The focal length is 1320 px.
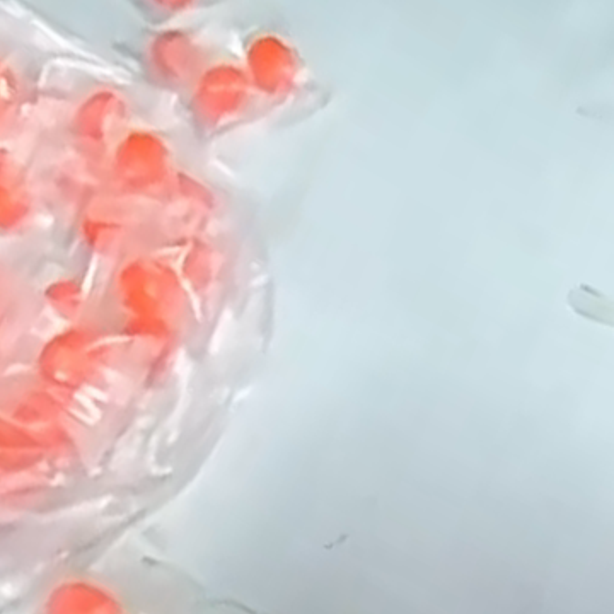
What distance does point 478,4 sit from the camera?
22.45 inches

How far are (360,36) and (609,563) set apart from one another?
0.831 feet

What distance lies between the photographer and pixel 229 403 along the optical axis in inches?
17.81

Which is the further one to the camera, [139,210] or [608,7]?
[608,7]

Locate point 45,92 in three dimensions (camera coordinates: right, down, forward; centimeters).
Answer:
(-10.2, -8.4, 51.5)

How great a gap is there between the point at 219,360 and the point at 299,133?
0.112m

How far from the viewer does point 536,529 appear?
424 millimetres

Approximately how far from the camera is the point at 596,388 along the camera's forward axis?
1.487ft

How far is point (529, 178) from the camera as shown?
1.669 ft

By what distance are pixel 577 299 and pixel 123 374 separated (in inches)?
6.47

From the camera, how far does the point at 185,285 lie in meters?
0.454

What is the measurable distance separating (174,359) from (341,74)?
0.155 meters

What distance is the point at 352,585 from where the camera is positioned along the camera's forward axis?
1.361 ft

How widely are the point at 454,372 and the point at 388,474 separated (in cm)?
4.9

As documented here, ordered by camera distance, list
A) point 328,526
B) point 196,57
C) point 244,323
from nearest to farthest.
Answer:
point 328,526, point 244,323, point 196,57

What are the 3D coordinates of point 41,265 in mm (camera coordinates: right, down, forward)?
(-98, -16, 491)

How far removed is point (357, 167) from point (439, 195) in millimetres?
34

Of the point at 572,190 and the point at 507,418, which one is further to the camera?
the point at 572,190

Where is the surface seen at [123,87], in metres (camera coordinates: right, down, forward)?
(-0.073, -0.087, 0.522)

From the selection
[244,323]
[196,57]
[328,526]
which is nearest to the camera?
[328,526]

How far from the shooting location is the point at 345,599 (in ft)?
1.356

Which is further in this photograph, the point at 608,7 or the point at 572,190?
the point at 608,7

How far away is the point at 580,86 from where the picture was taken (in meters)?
0.533
